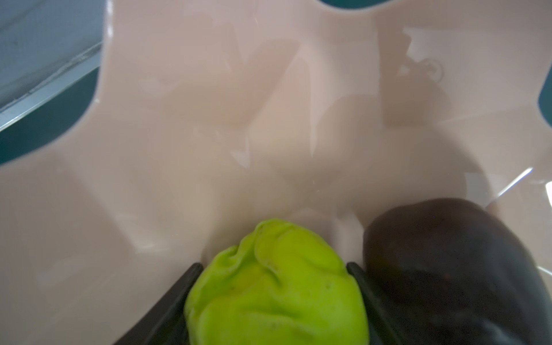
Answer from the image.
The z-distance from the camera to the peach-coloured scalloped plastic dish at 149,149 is 3.1 in.
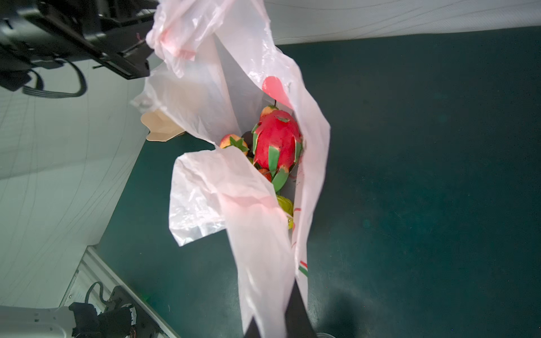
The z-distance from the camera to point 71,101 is 21.4 in.
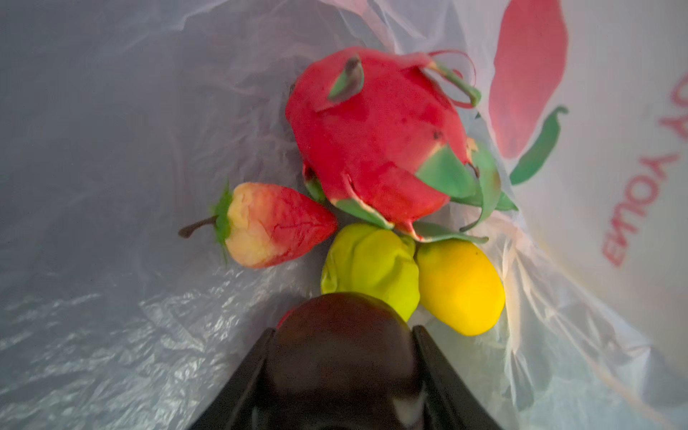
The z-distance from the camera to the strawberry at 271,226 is 5.0 in.
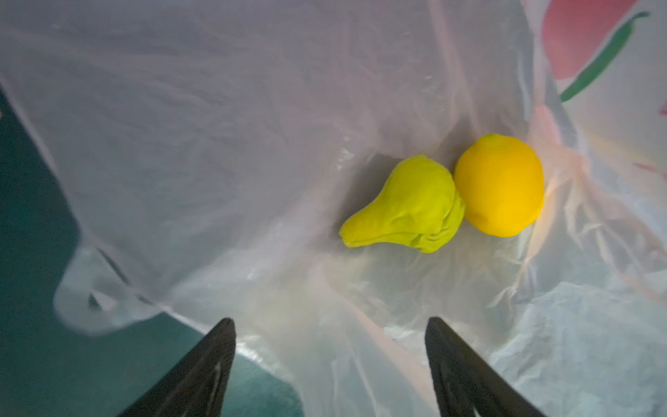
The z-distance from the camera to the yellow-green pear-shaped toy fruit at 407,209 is 6.3 in.
